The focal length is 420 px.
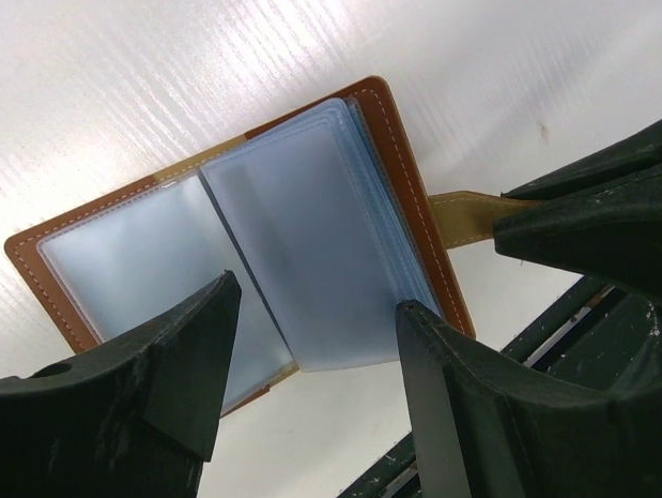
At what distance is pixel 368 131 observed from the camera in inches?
5.24

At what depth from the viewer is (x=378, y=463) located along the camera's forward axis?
22.1 centimetres

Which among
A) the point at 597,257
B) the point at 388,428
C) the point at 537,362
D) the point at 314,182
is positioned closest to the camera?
the point at 597,257

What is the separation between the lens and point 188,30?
157 mm

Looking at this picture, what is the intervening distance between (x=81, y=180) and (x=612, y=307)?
288 mm

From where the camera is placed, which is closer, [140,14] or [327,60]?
[140,14]

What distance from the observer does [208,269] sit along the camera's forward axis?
0.560ft

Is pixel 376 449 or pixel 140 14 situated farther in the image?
pixel 376 449

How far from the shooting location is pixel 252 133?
16.9 cm

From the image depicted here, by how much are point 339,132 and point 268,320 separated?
90 millimetres

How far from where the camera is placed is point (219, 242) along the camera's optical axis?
0.559ft

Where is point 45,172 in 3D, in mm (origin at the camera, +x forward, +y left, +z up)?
(152, 104, 28)

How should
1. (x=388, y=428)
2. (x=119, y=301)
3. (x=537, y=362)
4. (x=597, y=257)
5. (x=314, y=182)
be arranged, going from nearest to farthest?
(x=597, y=257) → (x=314, y=182) → (x=119, y=301) → (x=388, y=428) → (x=537, y=362)

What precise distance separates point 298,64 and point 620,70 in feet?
0.56

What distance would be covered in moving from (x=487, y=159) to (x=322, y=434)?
15.7cm

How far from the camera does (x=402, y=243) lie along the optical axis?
0.14 metres

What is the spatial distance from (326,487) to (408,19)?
0.23 meters

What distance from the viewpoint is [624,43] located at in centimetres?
21.5

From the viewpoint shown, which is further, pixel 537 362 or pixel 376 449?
pixel 537 362

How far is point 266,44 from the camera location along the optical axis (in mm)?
166

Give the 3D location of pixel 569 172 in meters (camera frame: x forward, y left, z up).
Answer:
(0.107, -0.062, 0.020)

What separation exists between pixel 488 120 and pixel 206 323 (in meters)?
0.16

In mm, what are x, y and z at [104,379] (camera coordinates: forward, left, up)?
(69, 38, -22)
